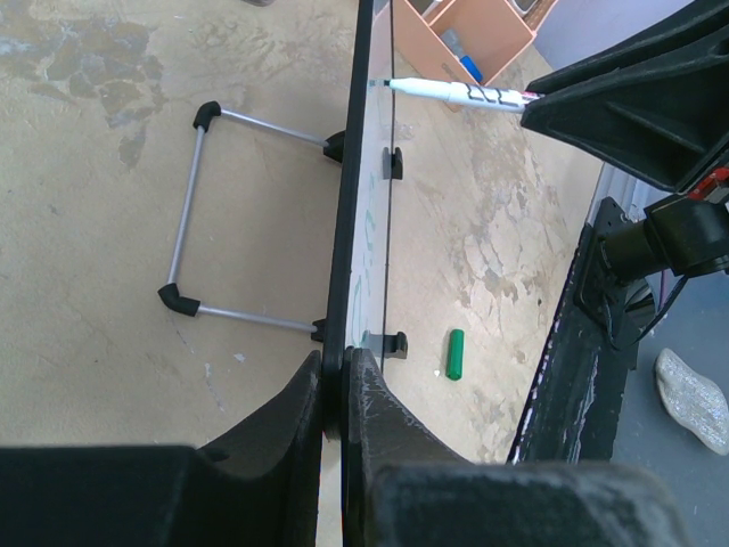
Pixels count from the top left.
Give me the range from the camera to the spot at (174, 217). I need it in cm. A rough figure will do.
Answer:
Roughly 32 cm from the viewpoint.
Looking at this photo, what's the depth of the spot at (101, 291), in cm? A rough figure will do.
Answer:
About 28 cm from the camera.
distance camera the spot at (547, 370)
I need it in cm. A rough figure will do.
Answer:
Roughly 47 cm from the viewpoint.
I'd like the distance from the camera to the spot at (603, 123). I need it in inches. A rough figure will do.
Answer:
I'd say 9 in.
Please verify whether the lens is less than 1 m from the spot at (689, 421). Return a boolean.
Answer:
True
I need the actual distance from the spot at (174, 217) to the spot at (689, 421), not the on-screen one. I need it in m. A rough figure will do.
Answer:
Looks like 0.57 m.
